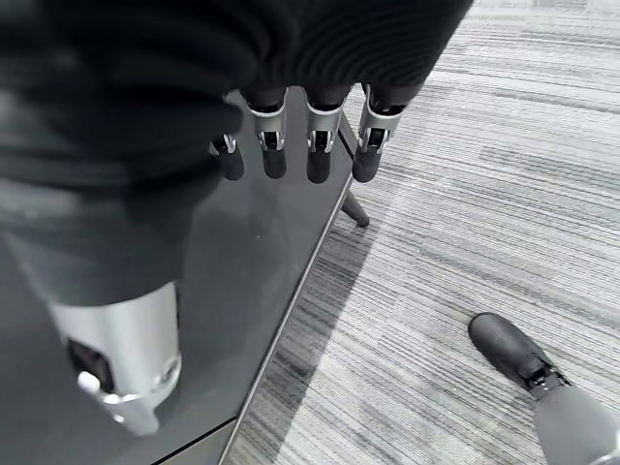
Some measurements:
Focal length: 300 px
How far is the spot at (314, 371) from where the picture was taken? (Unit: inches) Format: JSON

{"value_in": 23.9}

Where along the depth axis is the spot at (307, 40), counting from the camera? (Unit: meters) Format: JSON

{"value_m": 0.063}

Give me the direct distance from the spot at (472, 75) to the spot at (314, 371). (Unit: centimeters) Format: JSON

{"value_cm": 66.4}

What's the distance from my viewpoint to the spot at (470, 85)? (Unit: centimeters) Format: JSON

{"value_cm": 60.0}

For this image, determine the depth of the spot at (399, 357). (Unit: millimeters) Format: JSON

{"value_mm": 548}

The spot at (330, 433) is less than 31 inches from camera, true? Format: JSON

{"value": true}

